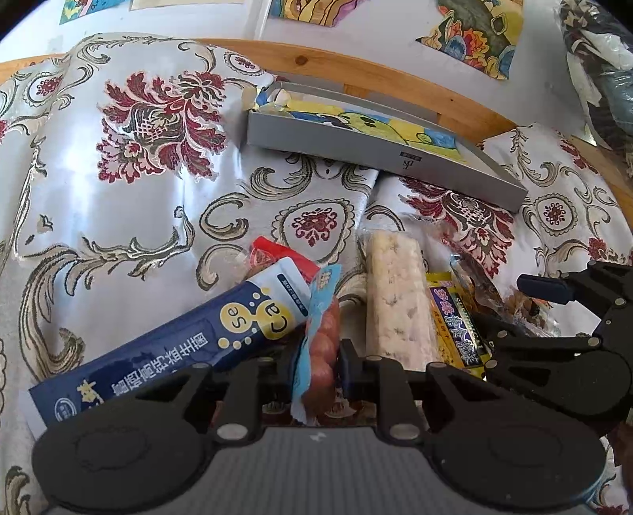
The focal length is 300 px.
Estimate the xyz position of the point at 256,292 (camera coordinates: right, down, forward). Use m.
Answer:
(-0.033, 0.010, 0.155)

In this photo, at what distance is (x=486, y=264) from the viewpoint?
0.859ft

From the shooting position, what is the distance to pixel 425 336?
0.16 metres

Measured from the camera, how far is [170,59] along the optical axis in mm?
251

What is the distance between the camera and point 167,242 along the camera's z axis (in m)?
0.18

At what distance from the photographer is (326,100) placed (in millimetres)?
446

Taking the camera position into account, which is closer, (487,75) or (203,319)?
(203,319)

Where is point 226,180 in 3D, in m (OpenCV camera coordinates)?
(-0.089, -0.091, 0.261)

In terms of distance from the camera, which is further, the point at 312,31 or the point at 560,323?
the point at 312,31

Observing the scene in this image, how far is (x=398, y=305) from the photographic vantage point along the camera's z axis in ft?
0.54

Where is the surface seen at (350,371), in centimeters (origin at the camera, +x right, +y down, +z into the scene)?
(1.1, 3.5, 10.1)

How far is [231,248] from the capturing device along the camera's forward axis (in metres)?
0.21

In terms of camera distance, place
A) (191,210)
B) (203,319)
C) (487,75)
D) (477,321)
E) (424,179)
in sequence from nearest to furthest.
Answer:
(203,319)
(477,321)
(191,210)
(424,179)
(487,75)

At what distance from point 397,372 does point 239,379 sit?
0.05 meters

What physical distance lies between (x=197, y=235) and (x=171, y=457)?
0.19 m

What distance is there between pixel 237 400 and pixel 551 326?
24.4cm

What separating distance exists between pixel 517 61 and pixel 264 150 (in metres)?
0.65

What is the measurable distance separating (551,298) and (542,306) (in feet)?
0.09

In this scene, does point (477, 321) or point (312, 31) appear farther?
point (312, 31)

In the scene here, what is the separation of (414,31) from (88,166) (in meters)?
0.60

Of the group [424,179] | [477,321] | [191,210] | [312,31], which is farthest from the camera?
[312,31]

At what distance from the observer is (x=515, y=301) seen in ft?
0.63

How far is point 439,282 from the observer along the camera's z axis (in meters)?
0.21
